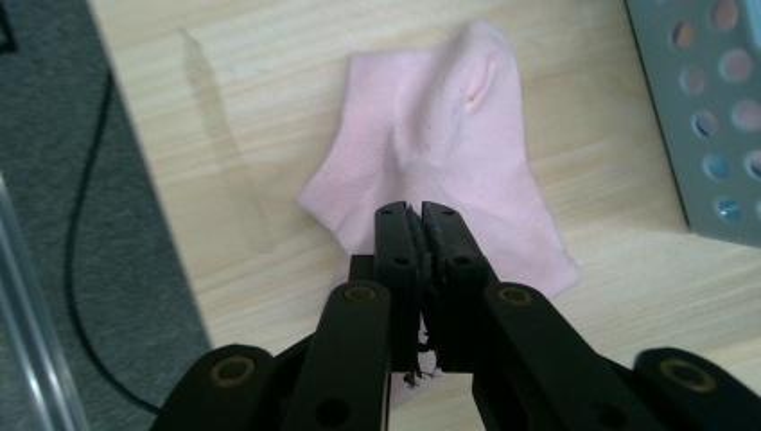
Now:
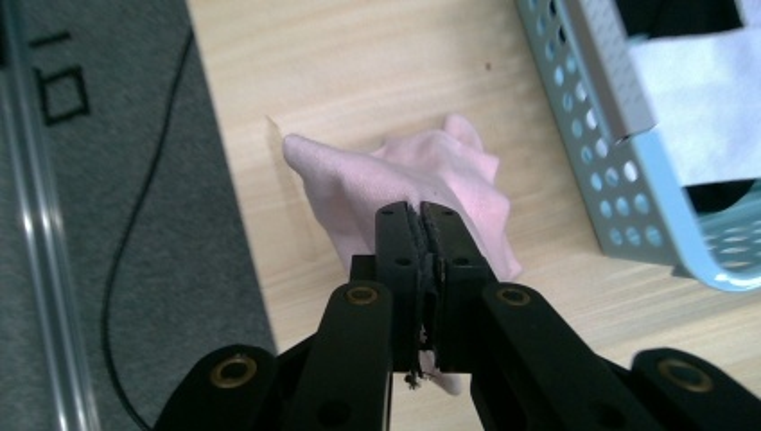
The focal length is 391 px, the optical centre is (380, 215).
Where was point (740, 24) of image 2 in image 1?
out of view
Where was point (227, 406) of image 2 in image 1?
on the gripper
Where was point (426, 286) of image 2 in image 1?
on the gripper
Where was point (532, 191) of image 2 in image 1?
[591, 140]
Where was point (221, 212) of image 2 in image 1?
hidden
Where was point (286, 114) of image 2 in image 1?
[211, 24]
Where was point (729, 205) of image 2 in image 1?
out of view
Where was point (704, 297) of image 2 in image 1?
out of view
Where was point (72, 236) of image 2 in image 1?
[18, 196]
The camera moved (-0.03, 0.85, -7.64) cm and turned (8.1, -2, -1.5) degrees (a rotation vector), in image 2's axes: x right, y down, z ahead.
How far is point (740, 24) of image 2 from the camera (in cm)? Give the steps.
Same point in image 1: out of view, so can't triangulate
Estimated depth ≈ 21.1 cm
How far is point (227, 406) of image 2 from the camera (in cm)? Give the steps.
Same point in image 1: it moves with the camera, so can't triangulate
Estimated depth ≈ 5.2 cm
